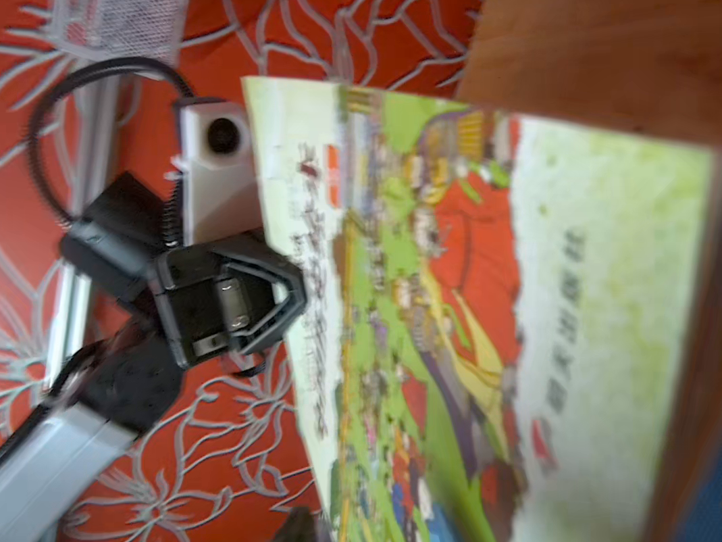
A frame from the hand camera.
From the camera's perspective on the wrist, up or down to point at the book at [491, 331]? up
Please tell me the depth of the book at [491, 331] as seen from the camera. Measure in inches. Roughly is fine. Digits only. 3
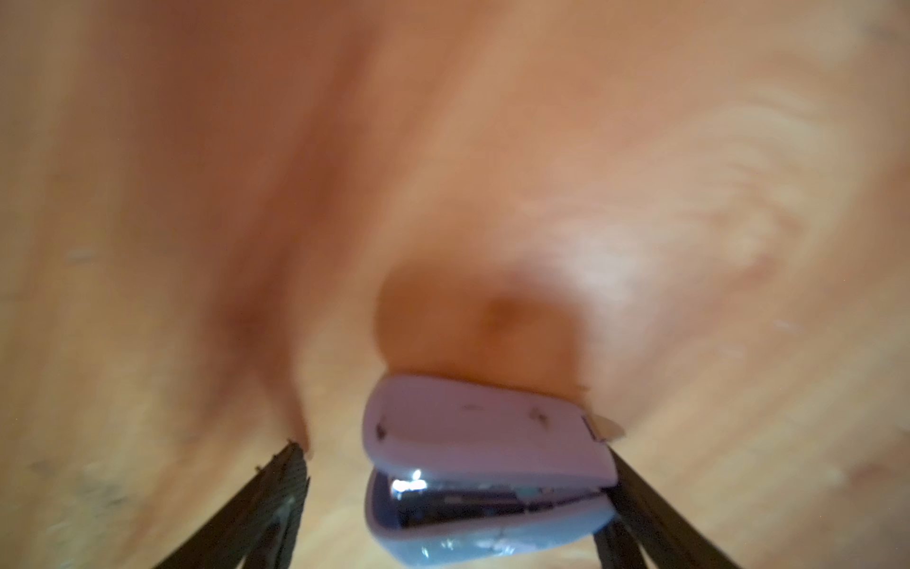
From the camera's perspective on the wrist, up or down to point at the lilac stapler at [482, 433]? up
Please tell me the depth of the lilac stapler at [482, 433] as seen from the camera. Measure in inches. Roughly is fine. Digits only. 3
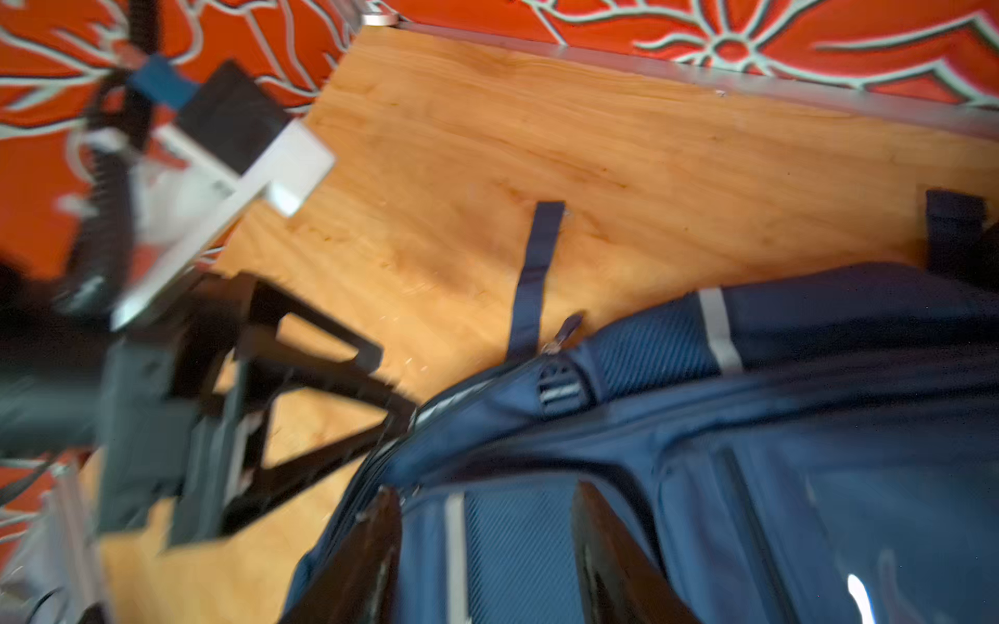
Please tell me the depth of the bag at [758, 432] as seen from the camera. Measure in inches. Roughly is fine. Digits only. 7
